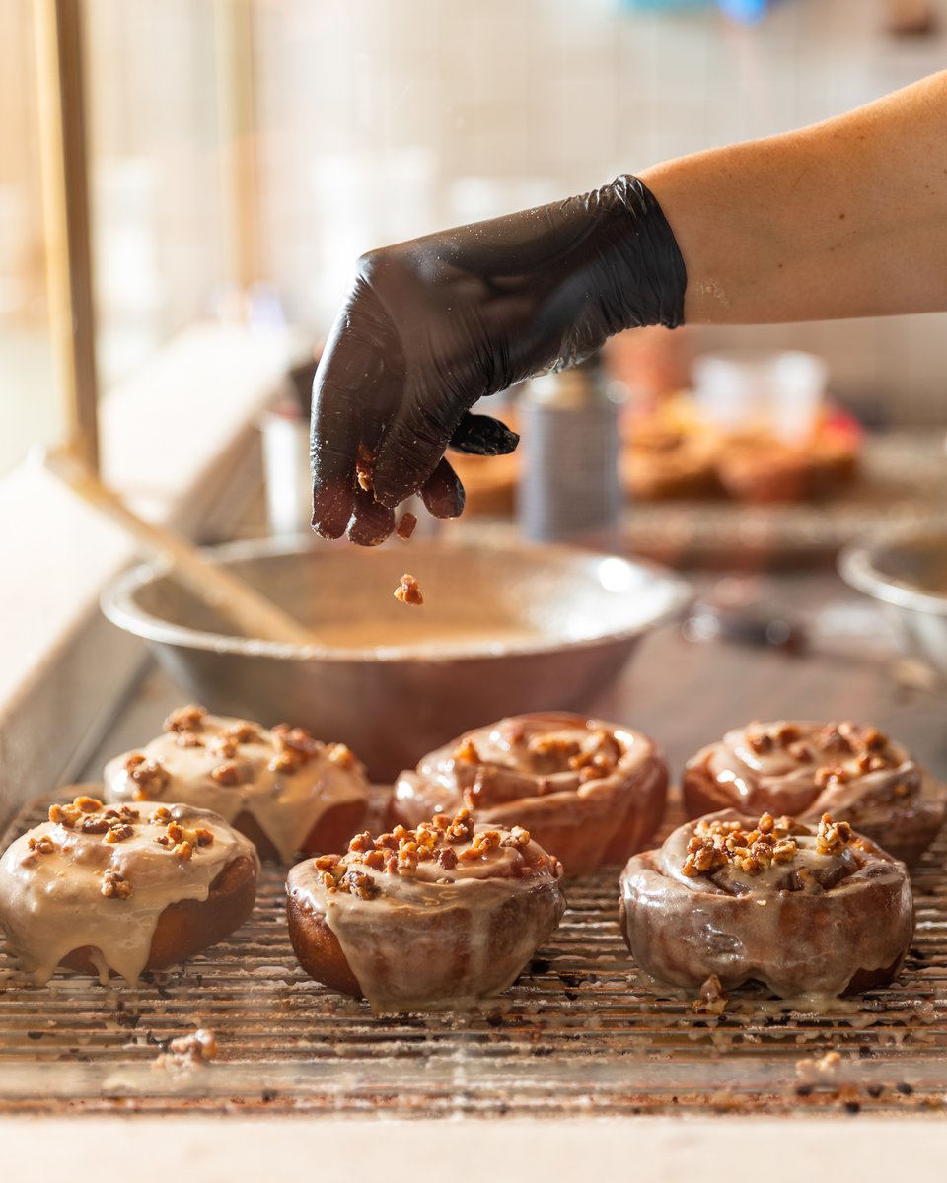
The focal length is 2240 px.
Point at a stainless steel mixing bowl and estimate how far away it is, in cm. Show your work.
Pixel: (396, 645)
Edge pixels: (120, 626), (680, 611)
Apparent size = √((680 − 120)² + (626 − 611)²) = 560 px
True size ≈ 27.1 cm
Distance from the camera = focal length × true size ÷ apparent size = 2240 × 27.1 ÷ 560 = 108.4 cm
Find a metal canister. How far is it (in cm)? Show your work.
Pixel: (569, 457)
Edge pixels: (569, 371), (569, 540)
Apparent size = 540 − 371 = 169 px
True size ≈ 10.4 cm
Distance from the camera = focal length × true size ÷ apparent size = 2240 × 10.4 ÷ 169 = 137.8 cm
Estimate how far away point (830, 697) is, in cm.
119.1
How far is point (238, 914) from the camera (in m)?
0.886
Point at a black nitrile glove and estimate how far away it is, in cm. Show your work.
Pixel: (474, 343)
Edge pixels: (315, 471), (652, 197)
Apparent size = √((652 − 315)² + (471 − 197)²) = 434 px
True size ≈ 16.8 cm
Distance from the camera = focal length × true size ÷ apparent size = 2240 × 16.8 ÷ 434 = 86.7 cm
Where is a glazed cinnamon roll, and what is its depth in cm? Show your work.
Pixel: (768, 907)
Edge pixels: (621, 898), (912, 915)
Apparent size = √((912 − 621)² + (915 − 898)²) = 291 px
True size ≈ 11.2 cm
Distance from the camera = focal length × true size ÷ apparent size = 2240 × 11.2 ÷ 291 = 86.2 cm
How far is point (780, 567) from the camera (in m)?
1.493
